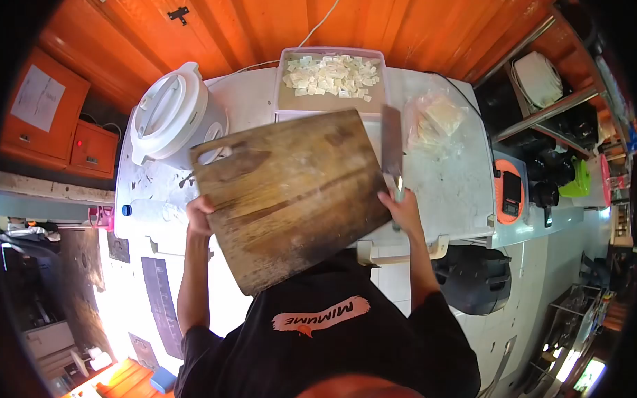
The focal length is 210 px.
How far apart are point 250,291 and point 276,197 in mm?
185

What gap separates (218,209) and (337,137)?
28.9 centimetres

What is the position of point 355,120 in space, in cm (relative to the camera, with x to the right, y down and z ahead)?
(8.7, -18.8, 47.9)

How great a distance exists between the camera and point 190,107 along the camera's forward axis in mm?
407

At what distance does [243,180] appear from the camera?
1.216 feet

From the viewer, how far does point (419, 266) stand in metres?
0.413

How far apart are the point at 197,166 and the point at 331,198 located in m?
0.273

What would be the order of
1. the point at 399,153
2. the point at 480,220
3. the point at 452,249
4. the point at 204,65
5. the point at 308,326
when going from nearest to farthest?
the point at 308,326, the point at 399,153, the point at 480,220, the point at 204,65, the point at 452,249

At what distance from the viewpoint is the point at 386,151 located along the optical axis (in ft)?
1.534

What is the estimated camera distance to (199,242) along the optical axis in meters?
0.358

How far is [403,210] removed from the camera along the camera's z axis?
44.8cm

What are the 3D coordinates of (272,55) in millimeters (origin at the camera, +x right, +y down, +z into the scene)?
(-202, -629, 764)

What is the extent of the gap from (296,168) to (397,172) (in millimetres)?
222

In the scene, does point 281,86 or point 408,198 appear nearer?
point 408,198

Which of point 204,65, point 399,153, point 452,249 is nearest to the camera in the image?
point 399,153

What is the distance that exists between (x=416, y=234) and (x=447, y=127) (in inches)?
12.55

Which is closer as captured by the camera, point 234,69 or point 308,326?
point 308,326

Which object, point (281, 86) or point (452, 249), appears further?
point (452, 249)

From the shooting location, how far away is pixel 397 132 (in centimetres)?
42.2

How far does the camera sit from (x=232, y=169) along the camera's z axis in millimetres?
360

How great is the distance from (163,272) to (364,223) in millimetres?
1927

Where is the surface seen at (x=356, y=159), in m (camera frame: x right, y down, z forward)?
(0.085, -0.090, 0.472)

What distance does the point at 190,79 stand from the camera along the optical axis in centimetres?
41.1
